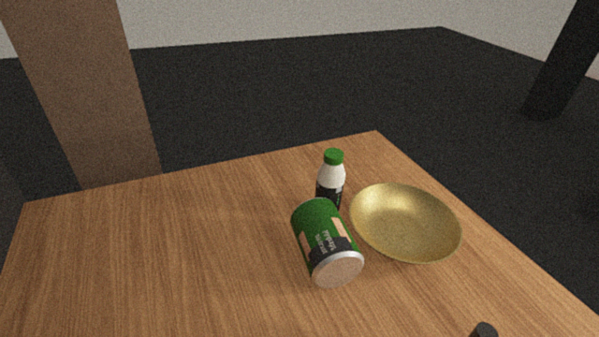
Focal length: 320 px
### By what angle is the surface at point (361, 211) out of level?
Roughly 42°.

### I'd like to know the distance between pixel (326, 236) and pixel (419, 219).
Roughly 21.1 cm.

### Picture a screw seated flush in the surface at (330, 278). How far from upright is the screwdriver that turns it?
Roughly 90°.

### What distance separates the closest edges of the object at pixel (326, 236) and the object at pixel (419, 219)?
Roughly 1.4 cm.

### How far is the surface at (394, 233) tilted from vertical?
Roughly 90°.

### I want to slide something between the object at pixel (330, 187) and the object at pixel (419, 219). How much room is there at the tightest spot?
Roughly 1.6 cm.

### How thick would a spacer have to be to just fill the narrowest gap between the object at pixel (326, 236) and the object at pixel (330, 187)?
Roughly 0.9 cm.

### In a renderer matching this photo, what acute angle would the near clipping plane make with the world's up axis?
Roughly 37°.

